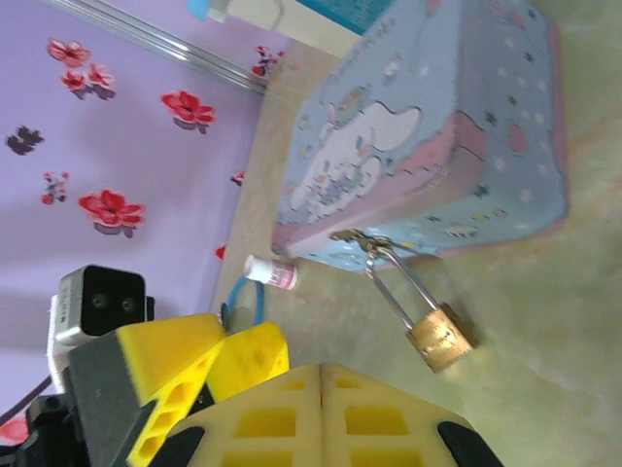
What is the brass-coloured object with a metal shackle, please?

A padlock

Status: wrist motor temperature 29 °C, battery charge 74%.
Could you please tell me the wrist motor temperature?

The wrist motor temperature is 29 °C.

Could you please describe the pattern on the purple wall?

Red flowers

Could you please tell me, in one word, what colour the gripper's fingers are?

Yellow

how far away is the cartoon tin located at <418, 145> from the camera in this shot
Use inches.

6.1 inches.

